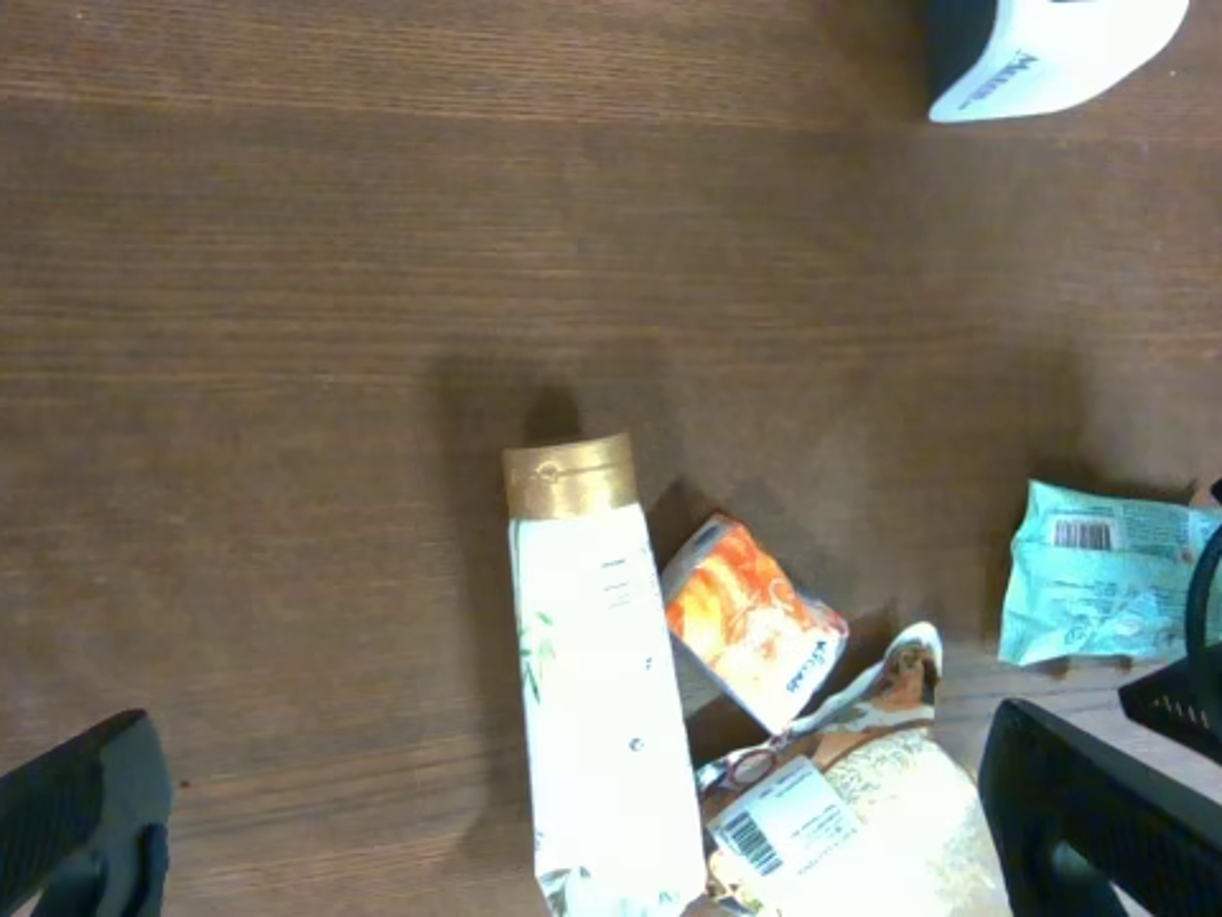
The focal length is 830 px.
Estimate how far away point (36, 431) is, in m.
0.290
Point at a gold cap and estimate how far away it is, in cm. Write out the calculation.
Location: (568, 480)
Opposite edges: (509, 487), (632, 470)
Apparent size = √((632 - 509)² + (487 - 470)²) = 124 px
Real size ≈ 4.4 cm
Depth = focal length · real size / apparent size = 830 · 4.4 / 124 = 29.5 cm
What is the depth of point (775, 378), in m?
0.354
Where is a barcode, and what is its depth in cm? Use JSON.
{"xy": [744, 836], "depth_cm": 32.0}
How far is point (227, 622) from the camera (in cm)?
30.6
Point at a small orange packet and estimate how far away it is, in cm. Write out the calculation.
Location: (767, 638)
Opposite edges: (677, 556), (819, 687)
Apparent size = √((819 - 677)² + (687 - 556)²) = 193 px
Real size ≈ 7.9 cm
Depth = focal length · real size / apparent size = 830 · 7.9 / 193 = 34.0 cm
